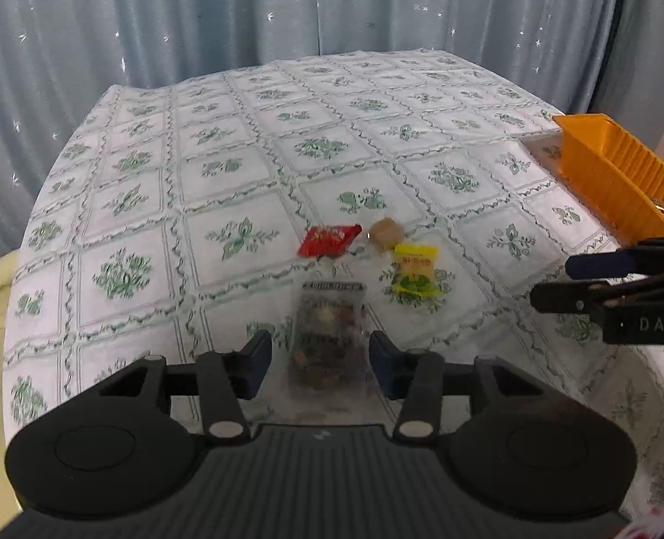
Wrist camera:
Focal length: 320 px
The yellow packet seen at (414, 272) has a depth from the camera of 20.9cm.
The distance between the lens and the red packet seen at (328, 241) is 22.3cm.
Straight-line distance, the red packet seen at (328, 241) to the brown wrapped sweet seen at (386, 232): 4.4cm.
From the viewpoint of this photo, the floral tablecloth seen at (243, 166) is 28.8cm away.
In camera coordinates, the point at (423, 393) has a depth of 7.7cm.
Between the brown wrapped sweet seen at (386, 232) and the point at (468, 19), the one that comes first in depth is the brown wrapped sweet seen at (386, 232).
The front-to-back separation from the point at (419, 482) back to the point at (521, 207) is 22.2cm.
